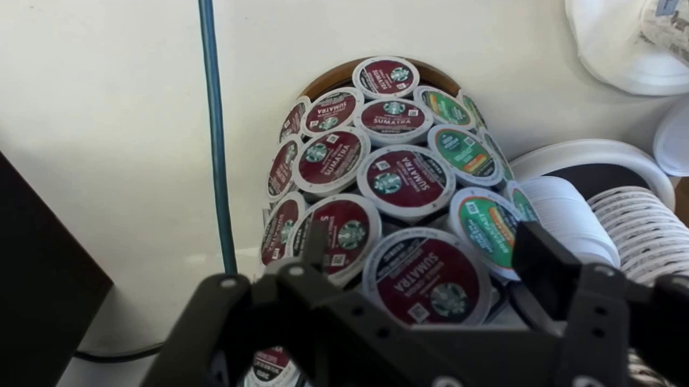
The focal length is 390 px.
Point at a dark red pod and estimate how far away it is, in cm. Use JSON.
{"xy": [428, 282], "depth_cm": 16.0}
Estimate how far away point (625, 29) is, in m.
0.328
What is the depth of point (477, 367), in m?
0.084
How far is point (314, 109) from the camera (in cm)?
29.6
